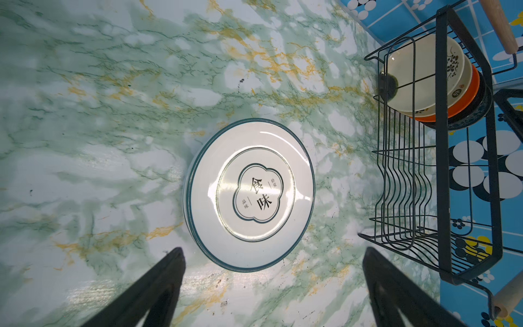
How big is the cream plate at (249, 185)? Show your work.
Real size ≈ 18.2 cm
Edge pixels: (202, 250), (298, 139)
Apparent size = √((298 - 202)² + (250 - 139)²) = 147 px
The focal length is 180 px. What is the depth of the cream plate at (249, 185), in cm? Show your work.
Distance = focal length · real size / apparent size = 180 · 18.2 / 147 = 22.3 cm
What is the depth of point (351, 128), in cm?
40.7
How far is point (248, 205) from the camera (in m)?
0.24
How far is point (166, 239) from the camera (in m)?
0.22
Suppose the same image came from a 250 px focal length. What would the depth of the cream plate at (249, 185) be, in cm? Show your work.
Distance = focal length · real size / apparent size = 250 · 18.2 / 147 = 31.0 cm
